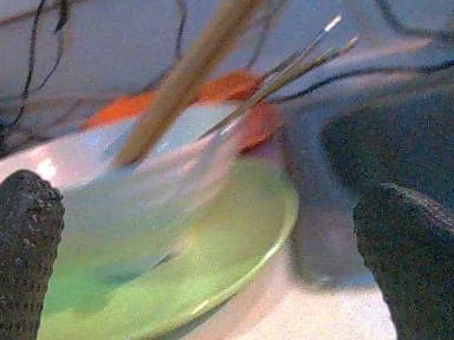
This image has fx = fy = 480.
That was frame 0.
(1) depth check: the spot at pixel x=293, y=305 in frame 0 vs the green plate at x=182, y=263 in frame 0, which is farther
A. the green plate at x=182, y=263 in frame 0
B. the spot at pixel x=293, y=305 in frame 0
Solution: A
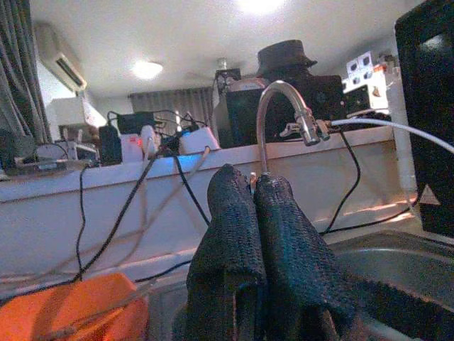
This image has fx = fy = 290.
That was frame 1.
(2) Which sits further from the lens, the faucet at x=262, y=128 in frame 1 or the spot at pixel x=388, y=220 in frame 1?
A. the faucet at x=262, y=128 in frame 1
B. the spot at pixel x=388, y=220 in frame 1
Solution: B
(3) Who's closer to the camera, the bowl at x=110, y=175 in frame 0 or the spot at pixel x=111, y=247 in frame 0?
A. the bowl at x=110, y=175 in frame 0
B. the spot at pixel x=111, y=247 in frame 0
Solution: A
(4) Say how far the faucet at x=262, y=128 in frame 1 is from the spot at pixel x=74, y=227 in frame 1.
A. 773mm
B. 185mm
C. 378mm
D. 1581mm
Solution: C
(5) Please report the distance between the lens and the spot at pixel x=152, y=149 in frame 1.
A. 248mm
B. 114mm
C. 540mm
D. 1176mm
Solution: C
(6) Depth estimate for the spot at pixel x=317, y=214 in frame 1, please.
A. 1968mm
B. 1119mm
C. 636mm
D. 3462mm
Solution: C
